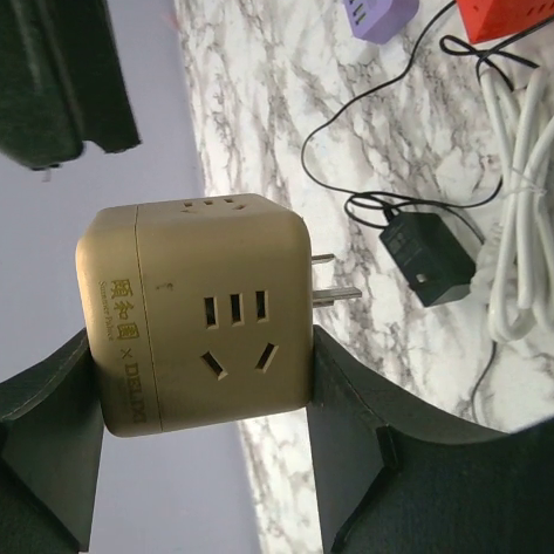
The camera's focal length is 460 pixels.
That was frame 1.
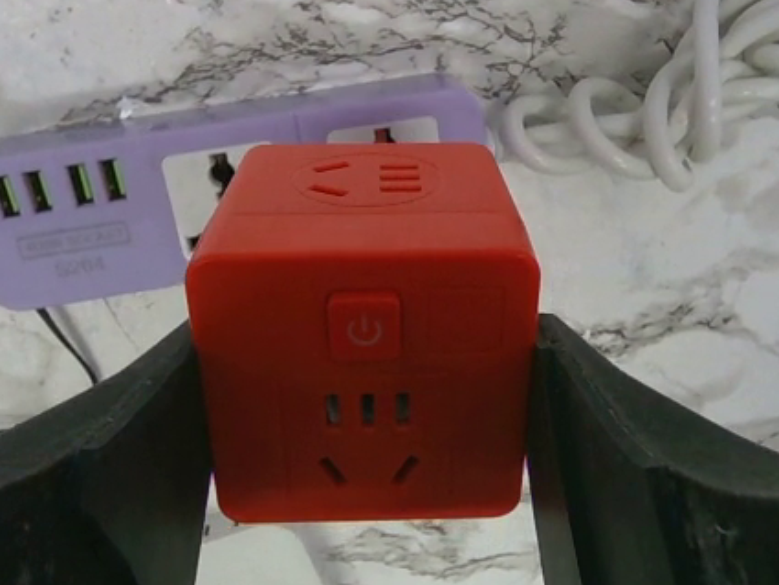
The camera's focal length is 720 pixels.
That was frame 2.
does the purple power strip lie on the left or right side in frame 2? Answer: Left
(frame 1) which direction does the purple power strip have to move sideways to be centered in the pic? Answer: Left
